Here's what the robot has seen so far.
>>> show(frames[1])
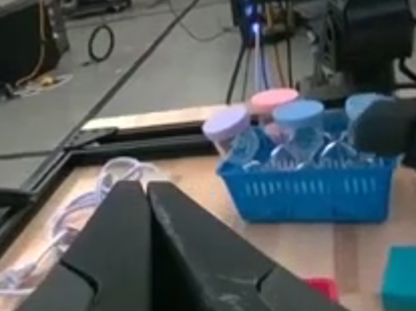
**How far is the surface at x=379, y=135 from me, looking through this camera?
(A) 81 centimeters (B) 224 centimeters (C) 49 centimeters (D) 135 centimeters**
(C)

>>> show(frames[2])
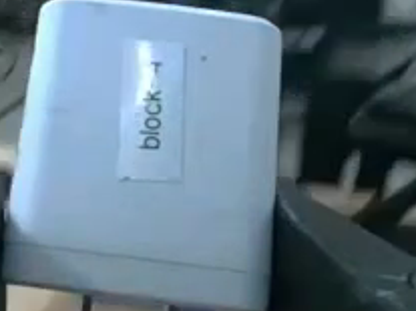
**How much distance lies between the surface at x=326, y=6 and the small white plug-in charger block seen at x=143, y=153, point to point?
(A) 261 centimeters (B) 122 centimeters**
(B)

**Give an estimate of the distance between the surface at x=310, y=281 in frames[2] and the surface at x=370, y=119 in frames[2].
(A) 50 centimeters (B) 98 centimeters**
(B)

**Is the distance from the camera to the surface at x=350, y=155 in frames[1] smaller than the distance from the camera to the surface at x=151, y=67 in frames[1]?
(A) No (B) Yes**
(B)

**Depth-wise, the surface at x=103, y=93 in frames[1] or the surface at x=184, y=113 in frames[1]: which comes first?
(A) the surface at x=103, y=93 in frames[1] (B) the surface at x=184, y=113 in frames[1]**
(B)

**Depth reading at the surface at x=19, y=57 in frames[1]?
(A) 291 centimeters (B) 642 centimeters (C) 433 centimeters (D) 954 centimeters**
(C)

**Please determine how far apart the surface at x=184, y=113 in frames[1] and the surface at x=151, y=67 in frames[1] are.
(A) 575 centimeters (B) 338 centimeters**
(B)

